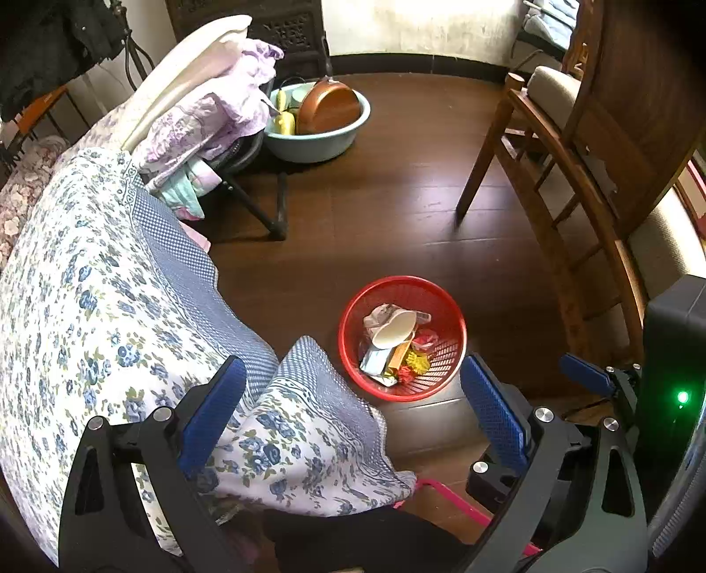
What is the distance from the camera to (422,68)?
1.085 metres

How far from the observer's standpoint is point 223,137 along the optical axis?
0.396 metres

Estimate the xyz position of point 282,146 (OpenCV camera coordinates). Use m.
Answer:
(-0.209, -0.397, 0.714)

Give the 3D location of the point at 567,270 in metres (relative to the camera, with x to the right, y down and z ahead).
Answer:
(0.327, -0.016, 0.321)

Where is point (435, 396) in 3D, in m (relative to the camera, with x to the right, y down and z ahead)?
(0.180, 0.255, 0.544)

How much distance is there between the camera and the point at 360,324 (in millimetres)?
494

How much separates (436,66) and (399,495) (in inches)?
65.38

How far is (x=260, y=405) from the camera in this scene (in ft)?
0.517

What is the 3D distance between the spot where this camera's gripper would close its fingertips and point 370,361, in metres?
0.347

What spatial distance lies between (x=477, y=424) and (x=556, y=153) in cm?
56.2

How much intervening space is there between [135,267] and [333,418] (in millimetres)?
236

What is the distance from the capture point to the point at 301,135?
2.175ft

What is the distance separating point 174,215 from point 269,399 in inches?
17.44

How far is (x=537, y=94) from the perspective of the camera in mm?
309

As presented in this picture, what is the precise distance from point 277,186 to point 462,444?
868 millimetres

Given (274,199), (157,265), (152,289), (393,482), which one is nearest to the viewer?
(152,289)

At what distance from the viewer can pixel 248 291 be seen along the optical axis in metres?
0.655

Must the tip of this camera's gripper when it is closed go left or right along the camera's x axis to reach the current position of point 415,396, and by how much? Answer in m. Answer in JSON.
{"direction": "right", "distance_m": 0.095}

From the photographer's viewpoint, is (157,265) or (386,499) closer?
(386,499)

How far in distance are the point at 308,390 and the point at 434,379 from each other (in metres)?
0.278

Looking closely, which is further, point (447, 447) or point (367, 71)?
point (367, 71)

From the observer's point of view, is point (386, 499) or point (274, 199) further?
point (274, 199)

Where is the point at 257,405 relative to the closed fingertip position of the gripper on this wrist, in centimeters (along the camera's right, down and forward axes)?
(-6.2, 4.6, 2.7)

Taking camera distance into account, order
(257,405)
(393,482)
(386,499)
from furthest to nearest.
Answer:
(393,482) > (386,499) > (257,405)

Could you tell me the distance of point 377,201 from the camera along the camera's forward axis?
752mm

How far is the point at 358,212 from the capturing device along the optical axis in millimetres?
738

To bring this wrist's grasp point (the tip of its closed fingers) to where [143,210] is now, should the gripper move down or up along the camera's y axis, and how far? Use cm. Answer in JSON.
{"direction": "up", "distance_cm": 15.1}
